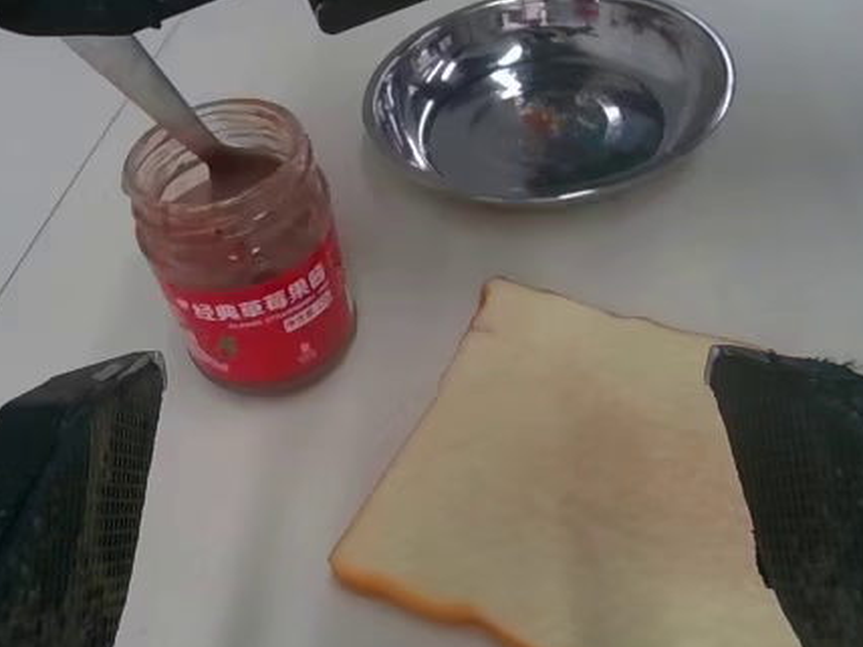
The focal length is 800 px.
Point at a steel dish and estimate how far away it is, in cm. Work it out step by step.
Position in the image: (551, 93)
Edge pixels: (363, 107), (733, 86)
Size in pixels = √((733 - 363)² + (107 - 86)²) = 371 px
Physical size ≈ 14.0 cm
Depth = focal length × physical size / size in pixels = 800 × 14.0 / 371 = 30.2 cm
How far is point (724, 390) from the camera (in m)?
0.100
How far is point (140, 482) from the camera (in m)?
0.093
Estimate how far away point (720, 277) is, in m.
0.251
